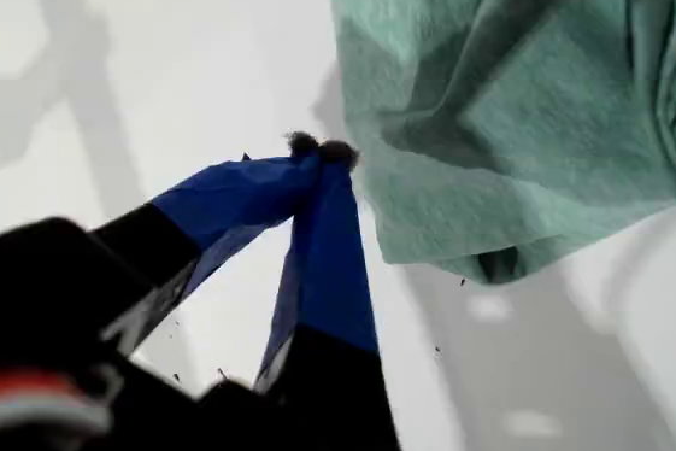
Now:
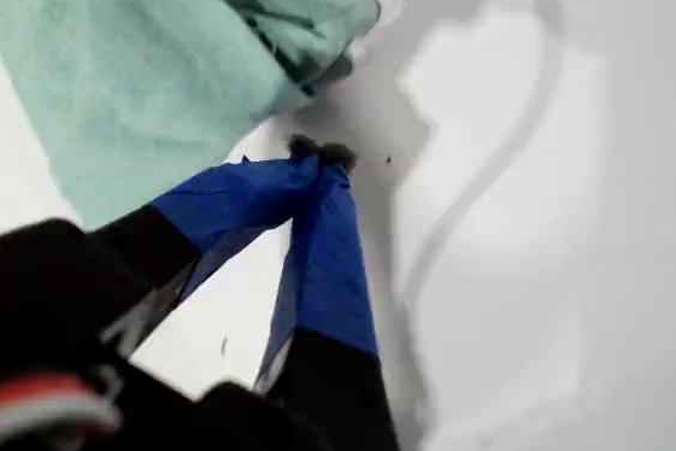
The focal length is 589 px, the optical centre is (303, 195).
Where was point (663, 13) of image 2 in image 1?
out of view
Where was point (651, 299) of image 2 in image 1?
out of view
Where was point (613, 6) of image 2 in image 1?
out of view
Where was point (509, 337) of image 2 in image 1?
out of view
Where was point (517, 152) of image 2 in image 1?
out of view
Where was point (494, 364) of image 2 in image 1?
out of view
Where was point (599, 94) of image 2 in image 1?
out of view
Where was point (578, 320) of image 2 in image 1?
out of view
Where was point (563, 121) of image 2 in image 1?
out of view
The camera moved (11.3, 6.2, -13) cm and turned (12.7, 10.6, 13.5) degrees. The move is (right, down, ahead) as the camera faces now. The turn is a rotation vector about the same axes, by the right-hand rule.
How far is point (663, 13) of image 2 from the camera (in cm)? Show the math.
In image 1: out of view, so can't triangulate
Depth by eye ≈ 23.4 cm
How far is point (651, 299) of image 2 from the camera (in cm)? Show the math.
In image 1: out of view, so can't triangulate
Depth by eye ≈ 26.0 cm
